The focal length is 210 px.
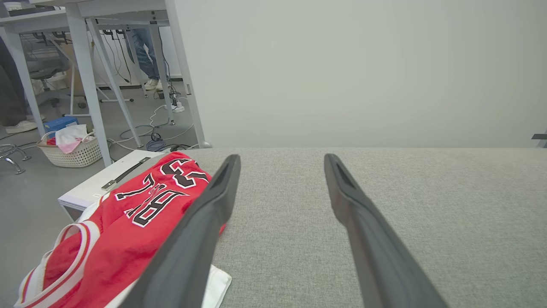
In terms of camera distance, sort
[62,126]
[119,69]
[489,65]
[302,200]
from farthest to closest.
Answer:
[119,69]
[62,126]
[489,65]
[302,200]

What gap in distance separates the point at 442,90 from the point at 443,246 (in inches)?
21.41

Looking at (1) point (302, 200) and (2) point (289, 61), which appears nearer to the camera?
(1) point (302, 200)

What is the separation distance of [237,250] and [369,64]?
0.582 metres

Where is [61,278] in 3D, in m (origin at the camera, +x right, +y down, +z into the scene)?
(-0.219, 0.137, 0.201)

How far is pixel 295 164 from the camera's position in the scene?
0.406 metres

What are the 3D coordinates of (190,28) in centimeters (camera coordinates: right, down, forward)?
(-23.4, -34.0, 58.7)

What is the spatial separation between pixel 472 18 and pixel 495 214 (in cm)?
51.8

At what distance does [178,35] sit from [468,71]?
32.80 inches

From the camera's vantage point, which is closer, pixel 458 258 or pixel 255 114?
pixel 458 258

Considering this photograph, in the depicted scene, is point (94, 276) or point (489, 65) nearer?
point (94, 276)

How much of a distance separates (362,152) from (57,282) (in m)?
0.506

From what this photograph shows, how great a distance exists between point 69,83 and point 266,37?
2.581 metres

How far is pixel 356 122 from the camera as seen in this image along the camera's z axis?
2.208ft

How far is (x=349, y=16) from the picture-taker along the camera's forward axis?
1.735ft

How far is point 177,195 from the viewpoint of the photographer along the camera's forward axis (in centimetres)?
26.2

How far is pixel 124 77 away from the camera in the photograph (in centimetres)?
253.0

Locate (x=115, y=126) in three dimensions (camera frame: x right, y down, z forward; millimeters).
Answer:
(-1245, -165, 1624)

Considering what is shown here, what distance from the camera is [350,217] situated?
0.074 m

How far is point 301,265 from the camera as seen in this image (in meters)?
0.231

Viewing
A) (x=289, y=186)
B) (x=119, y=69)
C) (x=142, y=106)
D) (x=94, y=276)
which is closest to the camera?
(x=94, y=276)

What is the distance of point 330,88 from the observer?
24.68 inches

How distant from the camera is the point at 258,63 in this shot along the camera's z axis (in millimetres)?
613
